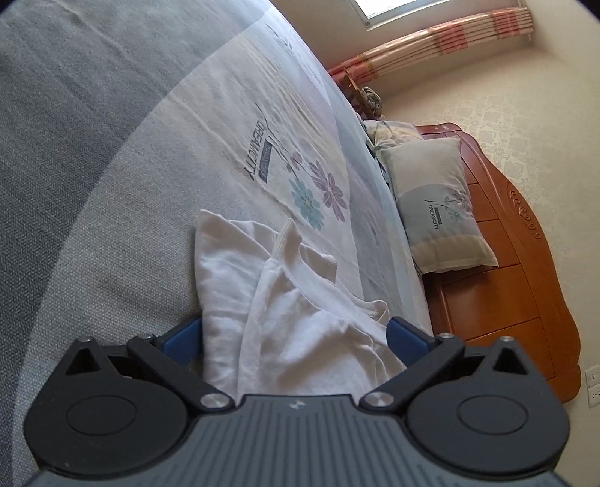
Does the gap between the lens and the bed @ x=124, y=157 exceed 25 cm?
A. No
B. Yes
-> A.
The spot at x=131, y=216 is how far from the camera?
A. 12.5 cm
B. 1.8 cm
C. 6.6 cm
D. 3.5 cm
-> A.
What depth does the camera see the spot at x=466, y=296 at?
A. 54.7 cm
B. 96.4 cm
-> B.
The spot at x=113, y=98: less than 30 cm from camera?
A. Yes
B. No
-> A.
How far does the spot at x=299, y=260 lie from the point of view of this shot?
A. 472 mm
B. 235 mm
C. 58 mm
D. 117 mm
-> B.
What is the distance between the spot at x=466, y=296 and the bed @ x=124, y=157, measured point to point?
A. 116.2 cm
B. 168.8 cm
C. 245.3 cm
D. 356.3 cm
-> A.
